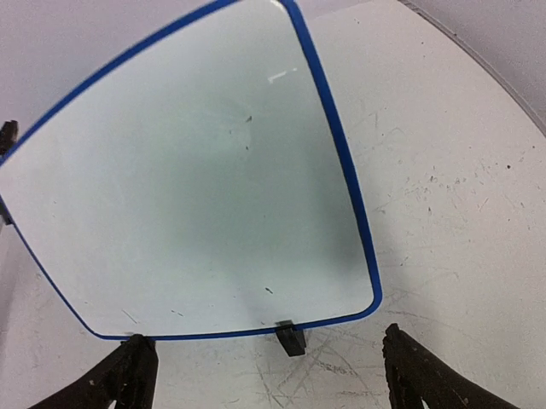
What distance is the spot at pixel (59, 196) from the camera at (inches)? Answer in JSON.
Answer:
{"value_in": 7.3}
Given 4 inches, is the spot at pixel (383, 250) nearer the camera than that? Answer in JSON.
Answer:
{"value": false}
Could you check if the spot at pixel (424, 143) is closer to the camera than 8 inches? Answer in JSON.
Answer:
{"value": false}
The spot at pixel (234, 351) closer than the spot at pixel (74, 123)? Answer in JSON.
Answer:
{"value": false}
When you look at this photo, can you tell me which of the two, the spot at pixel (169, 148) or the spot at pixel (457, 304), is positioned farther away from the camera that took it? Answer in JSON.
Answer:
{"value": "spot at pixel (457, 304)"}
What's the distance between the spot at pixel (383, 250) and the spot at pixel (234, 351) (inches)? Answer in JSON.
Answer:
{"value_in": 6.2}
